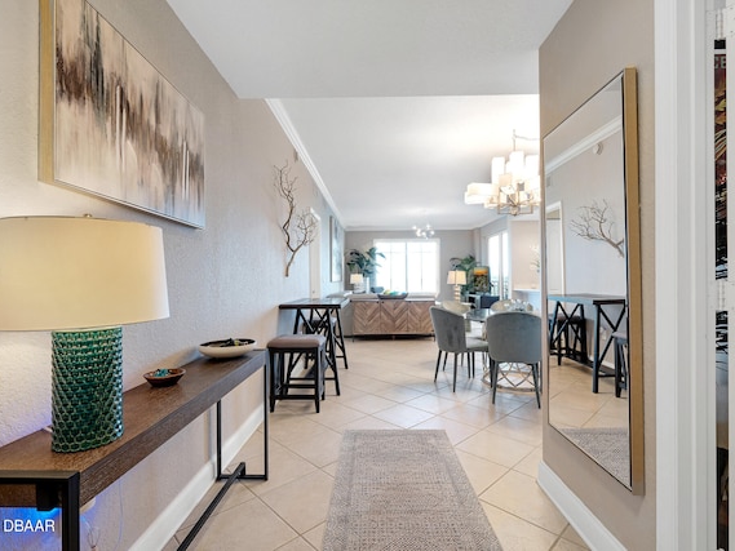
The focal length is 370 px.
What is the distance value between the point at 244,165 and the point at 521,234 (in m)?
7.03

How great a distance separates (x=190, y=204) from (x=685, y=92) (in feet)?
6.53

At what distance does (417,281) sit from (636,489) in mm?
10175

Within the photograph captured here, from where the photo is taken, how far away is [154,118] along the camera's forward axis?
1.55 m

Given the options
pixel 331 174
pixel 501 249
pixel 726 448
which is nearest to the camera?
pixel 726 448

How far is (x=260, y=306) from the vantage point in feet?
10.0

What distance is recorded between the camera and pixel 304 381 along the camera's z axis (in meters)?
4.01

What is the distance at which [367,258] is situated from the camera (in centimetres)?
1100

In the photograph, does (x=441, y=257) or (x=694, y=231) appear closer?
(x=694, y=231)

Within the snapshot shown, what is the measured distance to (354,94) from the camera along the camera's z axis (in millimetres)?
2583

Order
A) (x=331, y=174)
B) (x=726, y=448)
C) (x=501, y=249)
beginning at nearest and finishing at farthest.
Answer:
(x=726, y=448) → (x=331, y=174) → (x=501, y=249)

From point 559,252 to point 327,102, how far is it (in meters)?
2.38

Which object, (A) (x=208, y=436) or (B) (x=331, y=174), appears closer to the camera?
(A) (x=208, y=436)

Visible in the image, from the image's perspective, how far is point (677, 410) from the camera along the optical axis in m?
1.13

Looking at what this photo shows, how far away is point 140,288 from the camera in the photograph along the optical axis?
3.09ft

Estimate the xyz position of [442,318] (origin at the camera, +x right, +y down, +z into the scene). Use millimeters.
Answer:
(782, 445, 3869)

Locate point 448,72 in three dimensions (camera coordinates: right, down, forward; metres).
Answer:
(0.50, -1.25, 2.28)

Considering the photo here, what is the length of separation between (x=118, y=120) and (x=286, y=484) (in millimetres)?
1934

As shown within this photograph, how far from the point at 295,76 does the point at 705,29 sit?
1.99 metres

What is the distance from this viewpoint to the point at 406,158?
4727 mm

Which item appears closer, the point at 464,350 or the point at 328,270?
the point at 464,350

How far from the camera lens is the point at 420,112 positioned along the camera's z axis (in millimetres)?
3434

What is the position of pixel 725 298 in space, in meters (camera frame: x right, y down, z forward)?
(1.05, 0.07, 1.09)
